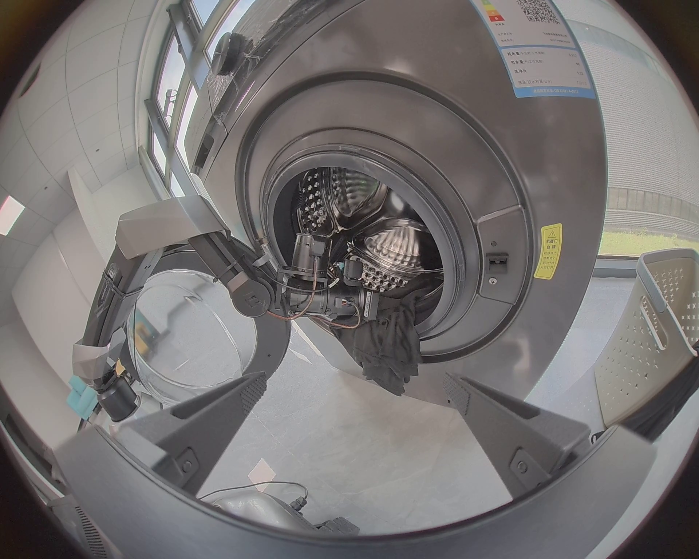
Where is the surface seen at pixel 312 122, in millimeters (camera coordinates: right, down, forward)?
(-38, -161, 157)

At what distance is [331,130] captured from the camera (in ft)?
0.514

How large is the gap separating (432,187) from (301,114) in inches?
6.00

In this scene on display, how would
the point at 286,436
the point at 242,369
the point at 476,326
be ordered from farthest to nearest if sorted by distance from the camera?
the point at 286,436
the point at 242,369
the point at 476,326

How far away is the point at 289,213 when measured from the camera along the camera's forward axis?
1.074 ft

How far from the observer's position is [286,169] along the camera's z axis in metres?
0.211

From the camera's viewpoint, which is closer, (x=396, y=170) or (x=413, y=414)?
(x=396, y=170)

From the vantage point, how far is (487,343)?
0.215 meters

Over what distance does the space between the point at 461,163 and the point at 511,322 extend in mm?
184

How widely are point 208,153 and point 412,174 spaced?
0.352 meters

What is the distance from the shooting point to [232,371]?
15.13 inches

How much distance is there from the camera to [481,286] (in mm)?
182

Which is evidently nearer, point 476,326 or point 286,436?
point 476,326

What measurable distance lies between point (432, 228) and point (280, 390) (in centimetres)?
81.9

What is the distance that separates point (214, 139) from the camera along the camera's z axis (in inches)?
8.67

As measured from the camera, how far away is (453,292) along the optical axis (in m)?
0.203

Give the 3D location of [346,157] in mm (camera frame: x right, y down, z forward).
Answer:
(-4, -119, 166)

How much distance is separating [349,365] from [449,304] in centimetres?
44.7

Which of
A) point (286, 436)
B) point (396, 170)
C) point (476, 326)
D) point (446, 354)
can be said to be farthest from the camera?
point (286, 436)

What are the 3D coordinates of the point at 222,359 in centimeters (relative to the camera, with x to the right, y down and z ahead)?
(-29.6, 18.7, 36.7)

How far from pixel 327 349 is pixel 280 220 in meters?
0.416

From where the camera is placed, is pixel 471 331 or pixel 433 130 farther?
pixel 471 331

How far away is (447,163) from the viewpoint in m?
0.129
